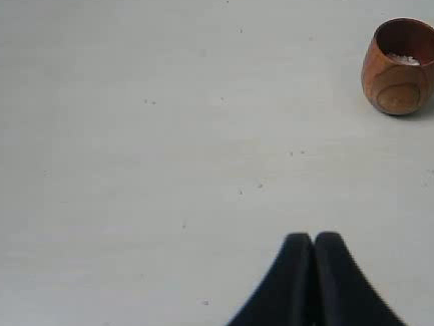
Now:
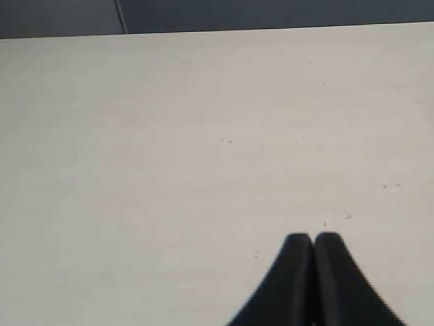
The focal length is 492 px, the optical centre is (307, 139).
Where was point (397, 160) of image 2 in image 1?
[304, 127]
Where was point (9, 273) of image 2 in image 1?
out of view
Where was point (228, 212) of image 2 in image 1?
[157, 183]
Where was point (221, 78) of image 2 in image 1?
[139, 20]
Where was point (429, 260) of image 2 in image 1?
[320, 226]
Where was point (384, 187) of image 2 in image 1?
[291, 155]
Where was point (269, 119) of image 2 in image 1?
[190, 77]
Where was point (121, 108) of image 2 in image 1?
[42, 60]
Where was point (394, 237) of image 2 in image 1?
[295, 205]
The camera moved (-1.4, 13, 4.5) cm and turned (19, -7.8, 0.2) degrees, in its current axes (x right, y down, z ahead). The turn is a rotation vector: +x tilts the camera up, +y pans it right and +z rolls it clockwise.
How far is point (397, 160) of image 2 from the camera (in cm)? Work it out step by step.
Match in image 1: (304, 127)
Lens distortion: small
Without the rotation = (304, 127) rotated by (-19, 7.8, -0.2) degrees = (374, 296)
Parallax in y = 296 − 160 = 136 px
Pixels from centre = 296 − 139 = 157 px
Depth = (focal length × move down − pixels from centre × move ahead) ÷ parallax = (492 × 13 − 157 × 4.5) ÷ 136 = (6396 − 706.5) ÷ 136 = 5689.5 ÷ 136 = 41.8 cm
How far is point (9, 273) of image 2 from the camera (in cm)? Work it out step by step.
Match in image 1: out of view, so can't triangulate
Depth by eye ≈ 33.6 cm
